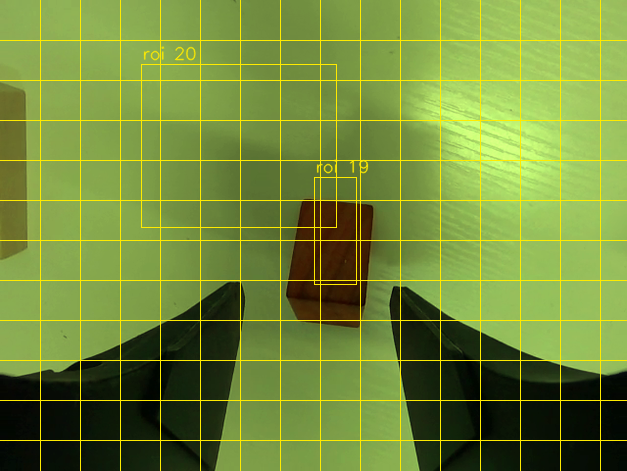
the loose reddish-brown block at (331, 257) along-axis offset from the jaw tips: 9 mm
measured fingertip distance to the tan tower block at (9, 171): 140 mm
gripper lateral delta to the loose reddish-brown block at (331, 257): Right by 7 mm
